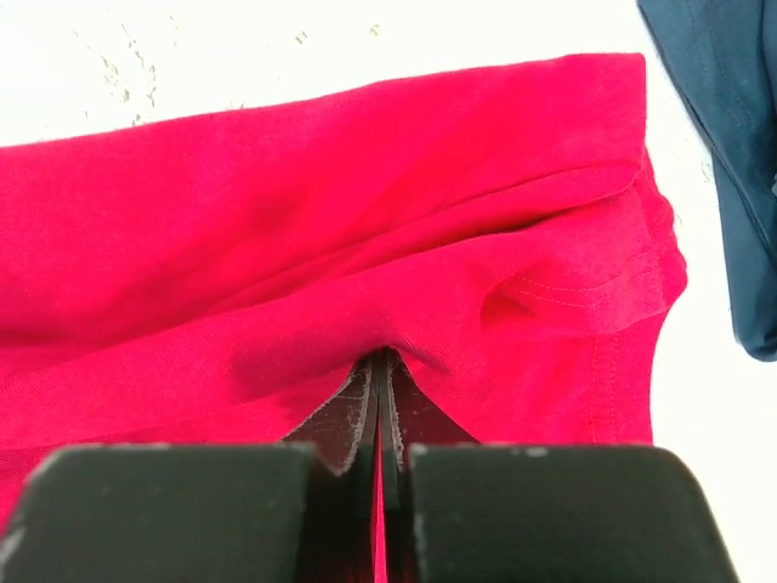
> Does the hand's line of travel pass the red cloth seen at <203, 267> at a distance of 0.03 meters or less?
no
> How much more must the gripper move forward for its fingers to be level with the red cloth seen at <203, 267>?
The red cloth seen at <203, 267> is 1.9 centimeters ahead.
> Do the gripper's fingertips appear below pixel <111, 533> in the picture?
No.
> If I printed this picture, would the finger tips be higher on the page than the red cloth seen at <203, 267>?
No.
